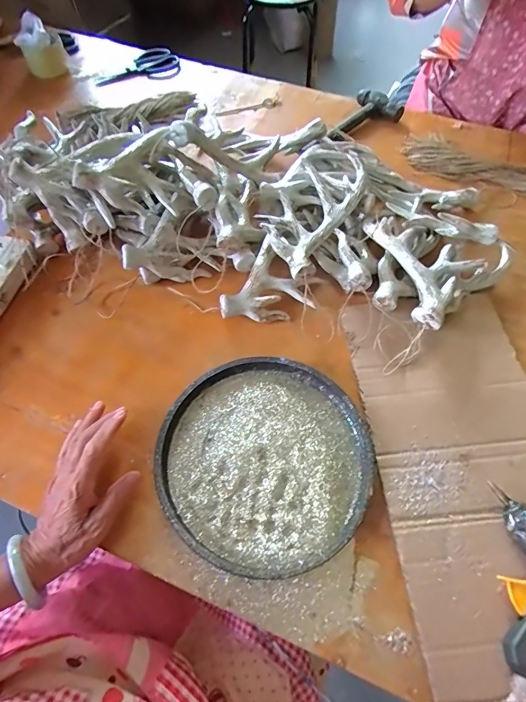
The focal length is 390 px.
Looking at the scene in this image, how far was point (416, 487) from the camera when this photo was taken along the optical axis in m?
0.42

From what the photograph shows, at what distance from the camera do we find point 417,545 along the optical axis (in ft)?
1.29

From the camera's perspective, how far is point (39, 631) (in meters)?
0.41

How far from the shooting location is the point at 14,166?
1.561 ft

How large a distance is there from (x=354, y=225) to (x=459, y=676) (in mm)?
541

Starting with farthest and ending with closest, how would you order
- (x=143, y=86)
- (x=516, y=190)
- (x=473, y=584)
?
1. (x=143, y=86)
2. (x=516, y=190)
3. (x=473, y=584)

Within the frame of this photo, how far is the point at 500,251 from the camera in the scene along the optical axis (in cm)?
56.9

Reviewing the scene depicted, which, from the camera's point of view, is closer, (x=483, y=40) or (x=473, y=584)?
(x=473, y=584)

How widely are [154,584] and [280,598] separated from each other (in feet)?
0.61

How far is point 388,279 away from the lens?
51.7 centimetres

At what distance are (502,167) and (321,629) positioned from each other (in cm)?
76.0

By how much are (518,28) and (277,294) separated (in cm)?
73.8

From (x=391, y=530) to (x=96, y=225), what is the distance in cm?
51.1

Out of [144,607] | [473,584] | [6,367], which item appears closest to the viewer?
[473,584]

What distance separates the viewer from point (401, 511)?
40.9 centimetres

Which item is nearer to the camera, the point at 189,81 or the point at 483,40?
the point at 483,40

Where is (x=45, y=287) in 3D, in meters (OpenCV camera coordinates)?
(-0.311, -0.091, 0.552)

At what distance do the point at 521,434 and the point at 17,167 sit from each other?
2.241ft

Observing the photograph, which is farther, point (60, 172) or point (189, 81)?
point (189, 81)

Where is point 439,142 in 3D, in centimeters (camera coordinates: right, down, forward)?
(32.3, -38.1, 70.6)

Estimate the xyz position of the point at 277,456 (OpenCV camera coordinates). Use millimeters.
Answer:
(16, 118, 436)

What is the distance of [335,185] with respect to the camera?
1.878ft

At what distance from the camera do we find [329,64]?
86.02 inches
